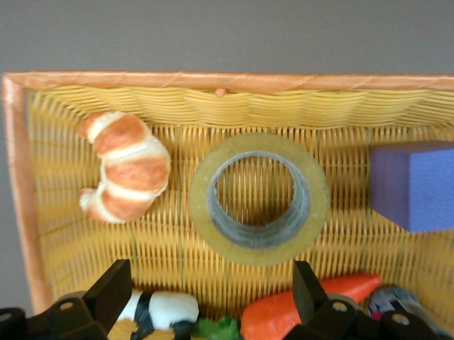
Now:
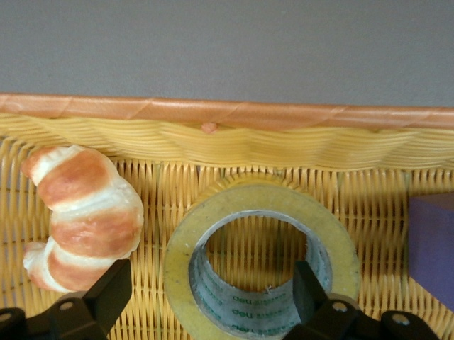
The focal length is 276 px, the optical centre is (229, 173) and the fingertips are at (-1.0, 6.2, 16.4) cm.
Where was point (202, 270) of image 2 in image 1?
[215, 205]
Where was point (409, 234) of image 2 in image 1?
[371, 176]
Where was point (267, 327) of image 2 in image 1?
[264, 242]
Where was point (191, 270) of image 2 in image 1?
[208, 197]
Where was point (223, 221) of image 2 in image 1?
[231, 160]
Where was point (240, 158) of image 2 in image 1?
[242, 119]
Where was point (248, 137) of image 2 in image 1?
[248, 99]
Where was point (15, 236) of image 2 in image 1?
[73, 183]
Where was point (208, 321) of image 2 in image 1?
[221, 235]
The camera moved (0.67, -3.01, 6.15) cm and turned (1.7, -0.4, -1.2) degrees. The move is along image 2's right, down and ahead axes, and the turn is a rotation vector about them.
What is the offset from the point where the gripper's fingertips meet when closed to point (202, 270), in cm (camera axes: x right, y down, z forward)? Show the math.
Same point in image 1: (215, 205)
Lens distortion: small
With the camera's turn undone = (215, 205) rotated by (-1.7, 0.4, 1.2) degrees = (216, 213)
Parallax in y = 213 - 270 = -57 px
Pixels from centre = 213 - 173 = 40 px
Depth = (focal length * move down - pixels from centre * move ahead) / parallax = (276 * (-3.01) - 40 * 6.15) / (-57) = (-830.76 - 246) / (-57) = -1076.76 / (-57) = 18.9 cm
Right of the camera = (x - centre x) * depth / focal length = (202 - 229) * 18.9 / 276 = -1.8 cm
Down from the camera = (y - centre y) * depth / focal length = (270 - 173) * 18.9 / 276 = 6.6 cm
Offset = (right, down, depth) - fingertips = (-1.8, 6.6, 18.9) - (-1.0, 6.2, 16.4) = (-0.8, 0.4, 2.5) cm
Between the fingers? no
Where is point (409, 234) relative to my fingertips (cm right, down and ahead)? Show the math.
Same point in image 1: (371, 176)
Lens distortion: small
With the camera's turn undone = (371, 176) rotated by (-1.7, 0.4, 1.2) degrees = (373, 187)
Parallax in y = 187 - 234 = -47 px
Pixels from centre = 187 - 173 = 14 px
Depth = (focal length * move down - pixels from centre * move ahead) / parallax = (276 * (-3.01) - 14 * 6.15) / (-47) = (-830.76 - 86.1) / (-47) = -916.86 / (-47) = 19.5 cm
Right of the camera ≈ 12.9 cm
Down from the camera ≈ 4.4 cm
Offset = (right, down, depth) - fingertips = (12.9, 4.4, 19.5) - (-1.0, 6.2, 16.4) = (13.9, -1.8, 3.1) cm
Between the fingers? no
